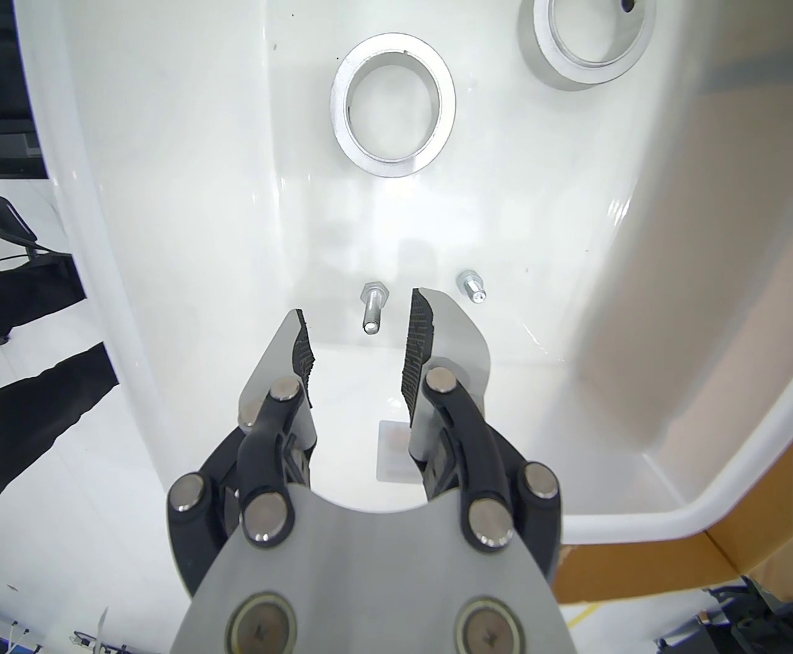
> Let's figure out how wide the round metal hub seen at <406, 51> is.
Approx. 5.0 cm
> how far away is the bolt seen at <469, 282> from the camera in this shot
Approx. 15.3 cm
> distance from camera to the round metal hub seen at <406, 51>?
Approx. 10.9 cm
> Please compute the straight-line distance between the bolt seen at <469, 282> and the round metal hub seen at <406, 51>.
Approx. 10.1 cm
